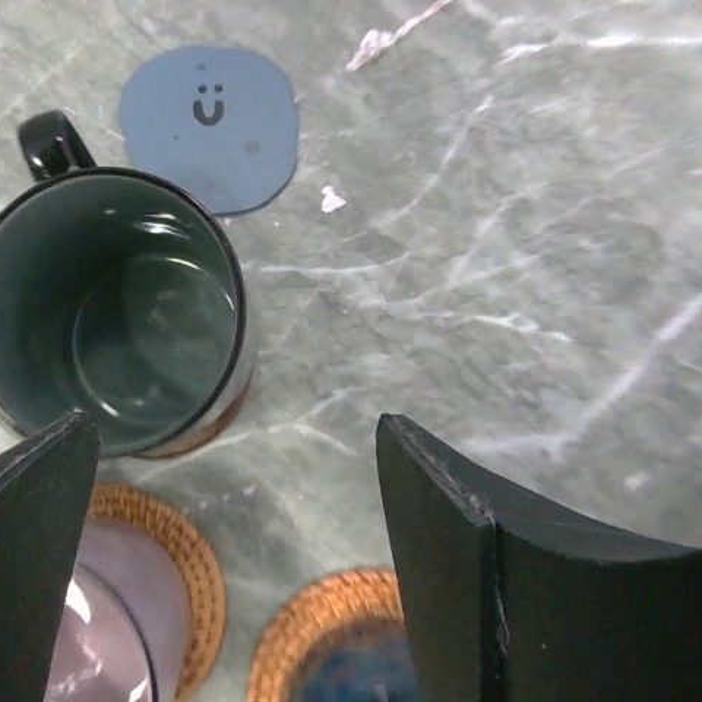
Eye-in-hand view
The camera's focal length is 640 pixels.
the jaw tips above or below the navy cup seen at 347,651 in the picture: above
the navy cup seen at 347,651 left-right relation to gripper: right
